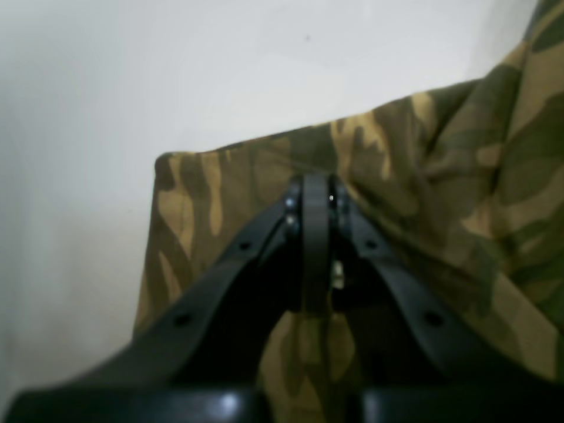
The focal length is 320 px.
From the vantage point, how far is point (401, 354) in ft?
0.204

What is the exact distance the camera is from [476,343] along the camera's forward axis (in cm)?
5.4

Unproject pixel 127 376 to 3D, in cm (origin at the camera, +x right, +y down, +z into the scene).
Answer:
(-2.4, 2.6, 5.2)

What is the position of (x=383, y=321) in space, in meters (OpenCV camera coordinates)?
(0.023, 0.025, 0.071)

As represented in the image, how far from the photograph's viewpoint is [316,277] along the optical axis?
0.313 feet

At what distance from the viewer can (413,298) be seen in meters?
0.065

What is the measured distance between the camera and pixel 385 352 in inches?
2.77

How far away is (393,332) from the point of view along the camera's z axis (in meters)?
0.066

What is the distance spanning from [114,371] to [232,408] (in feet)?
0.086

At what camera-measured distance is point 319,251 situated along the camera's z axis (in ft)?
0.309

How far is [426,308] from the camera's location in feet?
0.205

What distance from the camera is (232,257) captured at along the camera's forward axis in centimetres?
8.3

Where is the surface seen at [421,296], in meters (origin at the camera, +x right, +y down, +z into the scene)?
(0.030, 0.018, 0.066)
